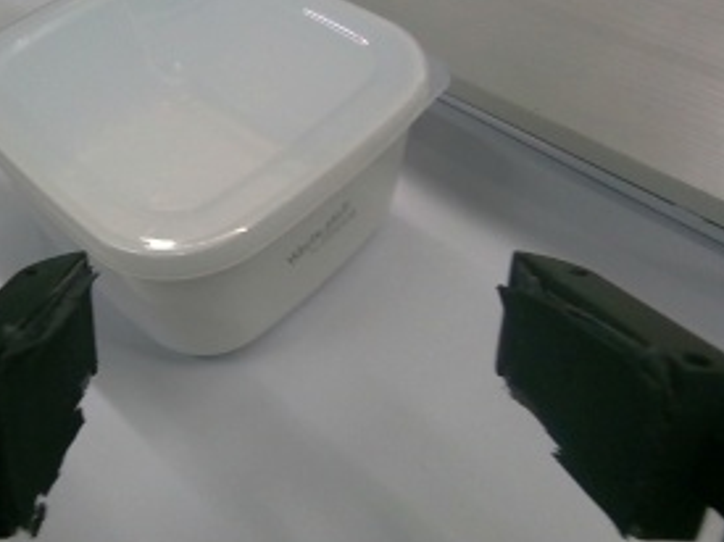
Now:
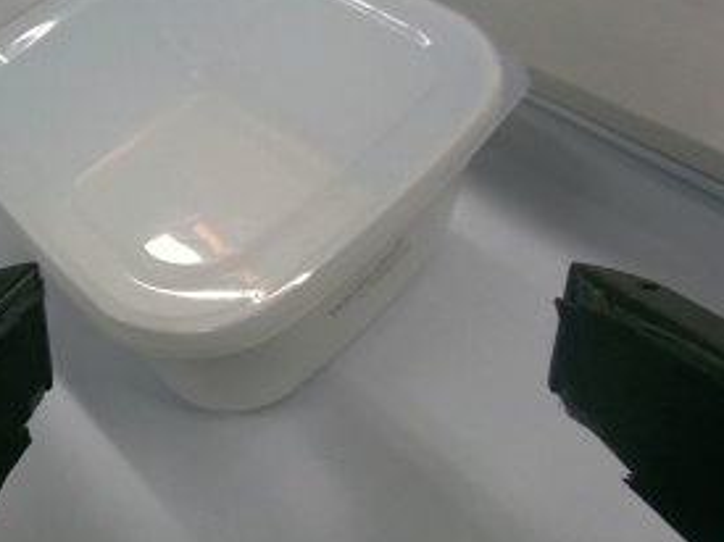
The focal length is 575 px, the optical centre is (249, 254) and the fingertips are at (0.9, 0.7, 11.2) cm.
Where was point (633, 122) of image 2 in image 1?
[543, 125]
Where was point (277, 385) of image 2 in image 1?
[240, 330]
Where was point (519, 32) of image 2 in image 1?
[455, 52]
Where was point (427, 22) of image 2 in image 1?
[366, 28]
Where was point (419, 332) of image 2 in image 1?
[368, 298]
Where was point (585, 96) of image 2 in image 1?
[503, 102]
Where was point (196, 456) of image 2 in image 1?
[169, 397]
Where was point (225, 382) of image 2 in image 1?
[195, 327]
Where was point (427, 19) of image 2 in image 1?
[366, 26]
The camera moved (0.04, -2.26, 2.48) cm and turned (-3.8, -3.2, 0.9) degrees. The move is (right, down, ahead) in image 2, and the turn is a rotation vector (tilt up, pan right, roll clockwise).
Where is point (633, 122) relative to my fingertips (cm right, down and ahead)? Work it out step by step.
Match in image 1: (543, 125)
Lens distortion: small
Corrected for the turn = (543, 125) rotated by (3.8, 3.2, -0.9) degrees = (588, 74)
Disparity in y = 74 - 122 = -48 px
Pixels from centre = 74 - 254 = -180 px
Depth = (focal length · move down - pixels from centre · move ahead) / disparity = (575 · (-2.26) - (-180) · 2.48) / (-48) = (-1299.5 - (-446.4)) / (-48) = -853.1 / (-48) = 17.8 cm
Right of the camera = (x - centre x) · depth / focal length = (633 - 249) · 17.8 / 575 = 11.9 cm
Down from the camera = (y - centre y) · depth / focal length = (122 - 254) · 17.8 / 575 = -4.1 cm
Offset = (right, down, depth) - fingertips = (11.9, -4.1, 17.8) - (0.9, 0.7, 11.2) = (11.0, -4.8, 6.6) cm
Is that point where the fingertips would close? no
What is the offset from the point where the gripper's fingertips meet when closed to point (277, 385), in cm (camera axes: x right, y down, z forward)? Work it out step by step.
Match in image 1: (240, 330)
Lens distortion: small
Corrected for the turn = (240, 330) rotated by (3.8, 3.2, -0.9) degrees = (273, 291)
Disparity in y = 291 - 385 = -94 px
Pixels from centre = 291 - 254 = 37 px
Depth = (focal length · move down - pixels from centre · move ahead) / disparity = (575 · (-2.26) - 37 · 2.48) / (-94) = (-1299.5 - 91.76) / (-94) = -1391.26 / (-94) = 14.8 cm
Right of the camera = (x - centre x) · depth / focal length = (277 - 249) · 14.8 / 575 = 0.7 cm
Down from the camera = (y - centre y) · depth / focal length = (385 - 254) · 14.8 / 575 = 3.4 cm
Offset = (right, down, depth) - fingertips = (0.7, 3.4, 14.8) - (0.9, 0.7, 11.2) = (-0.2, 2.7, 3.6) cm
Is that point where the fingertips would close? no
